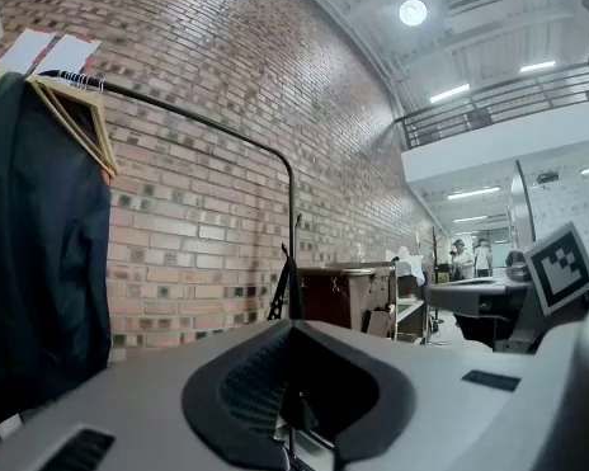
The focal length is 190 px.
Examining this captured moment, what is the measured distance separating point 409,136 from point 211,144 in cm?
467.3

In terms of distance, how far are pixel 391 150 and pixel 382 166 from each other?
89.5 centimetres

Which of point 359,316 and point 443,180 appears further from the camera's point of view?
point 443,180

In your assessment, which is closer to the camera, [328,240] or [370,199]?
[328,240]

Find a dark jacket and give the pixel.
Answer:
(9, 282)

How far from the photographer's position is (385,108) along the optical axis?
3.35 m

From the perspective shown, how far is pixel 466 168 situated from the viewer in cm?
292.3

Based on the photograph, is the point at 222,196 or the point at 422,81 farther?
the point at 422,81

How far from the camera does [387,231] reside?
2311mm

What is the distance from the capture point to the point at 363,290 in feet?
2.65

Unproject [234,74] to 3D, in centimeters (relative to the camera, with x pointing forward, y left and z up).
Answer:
(88.7, 35.5, 95.0)

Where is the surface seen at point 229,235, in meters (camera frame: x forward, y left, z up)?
(0.833, 0.293, -0.002)

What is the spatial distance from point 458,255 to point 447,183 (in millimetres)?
3387

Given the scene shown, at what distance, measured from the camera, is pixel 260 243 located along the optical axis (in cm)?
95.3

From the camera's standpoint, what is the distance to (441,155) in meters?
3.22

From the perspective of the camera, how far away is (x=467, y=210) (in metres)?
4.92

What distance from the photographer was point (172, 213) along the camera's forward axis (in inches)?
26.20

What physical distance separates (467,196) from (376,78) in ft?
13.42
